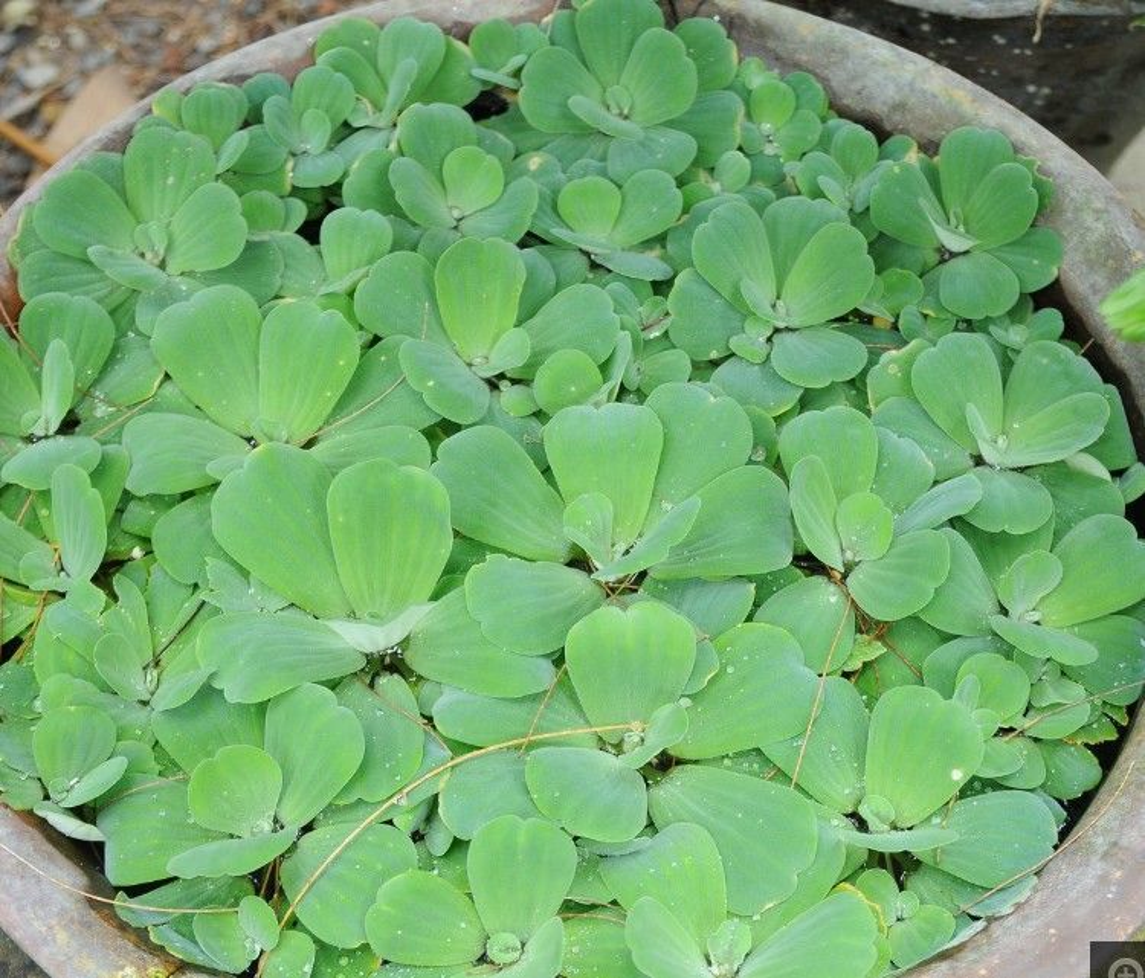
To grasp the green leaf at pixel (x=281, y=527), the gripper must open about 1.7 in.
The longest visible dimension of the rosette of leaves at pixel (x=628, y=490) is 5.5 in.
The direct distance between the green leaf at pixel (x=281, y=527) and the rosette of leaves at pixel (x=628, y=490) works out to 5.5 in.
